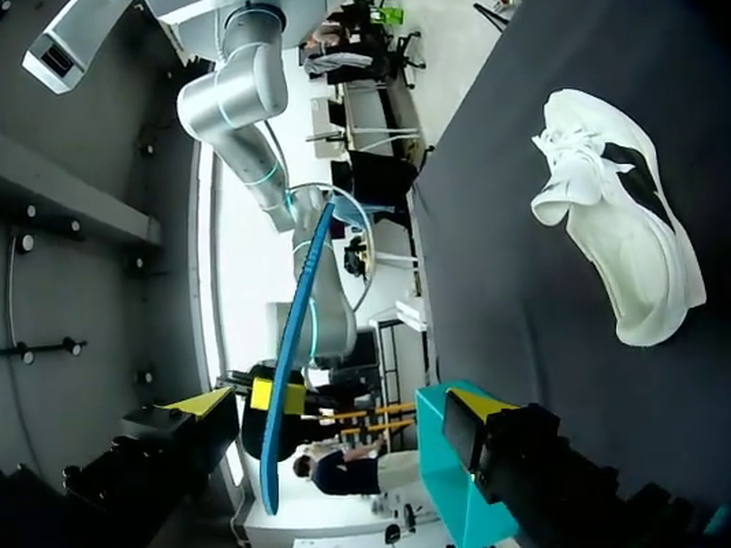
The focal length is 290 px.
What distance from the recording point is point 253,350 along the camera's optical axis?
3.090 m

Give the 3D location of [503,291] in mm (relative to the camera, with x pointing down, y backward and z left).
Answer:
(33, -526, -274)

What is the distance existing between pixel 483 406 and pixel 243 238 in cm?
350.3

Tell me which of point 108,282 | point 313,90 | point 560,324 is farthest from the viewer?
point 313,90

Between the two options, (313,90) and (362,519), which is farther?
(313,90)

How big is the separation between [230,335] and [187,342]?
53.9 cm

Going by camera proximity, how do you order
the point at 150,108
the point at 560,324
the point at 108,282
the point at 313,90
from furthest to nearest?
the point at 313,90 → the point at 150,108 → the point at 108,282 → the point at 560,324

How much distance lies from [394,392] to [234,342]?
77.67 inches

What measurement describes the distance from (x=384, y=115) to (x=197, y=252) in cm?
304.2

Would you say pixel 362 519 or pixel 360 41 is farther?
pixel 362 519

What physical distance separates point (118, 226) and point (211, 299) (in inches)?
53.18

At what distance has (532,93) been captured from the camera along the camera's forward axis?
0.324 m

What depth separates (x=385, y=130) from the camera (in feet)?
9.710

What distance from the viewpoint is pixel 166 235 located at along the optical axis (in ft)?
9.021

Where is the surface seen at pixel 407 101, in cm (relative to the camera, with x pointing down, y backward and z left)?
(-200.3, -291.6, -52.8)

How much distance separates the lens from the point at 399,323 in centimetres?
317.7

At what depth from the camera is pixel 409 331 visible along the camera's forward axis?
3.235m

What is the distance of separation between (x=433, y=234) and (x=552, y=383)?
23.66 inches

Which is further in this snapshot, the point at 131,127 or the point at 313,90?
the point at 313,90

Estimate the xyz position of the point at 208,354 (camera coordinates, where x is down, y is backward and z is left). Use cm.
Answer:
(85.6, -266.3, 166.3)

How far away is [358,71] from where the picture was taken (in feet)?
7.570

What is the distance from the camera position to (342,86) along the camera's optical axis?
9.792ft

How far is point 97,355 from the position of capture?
1668 millimetres
